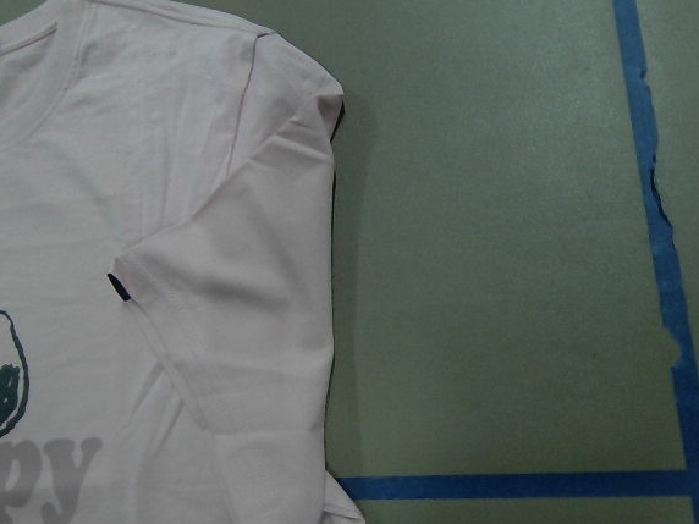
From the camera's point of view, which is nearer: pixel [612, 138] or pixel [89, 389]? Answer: Pixel [612, 138].
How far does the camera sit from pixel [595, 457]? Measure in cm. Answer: Close to 23.1 cm.
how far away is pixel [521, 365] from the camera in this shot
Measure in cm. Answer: Roughly 24.6 cm.
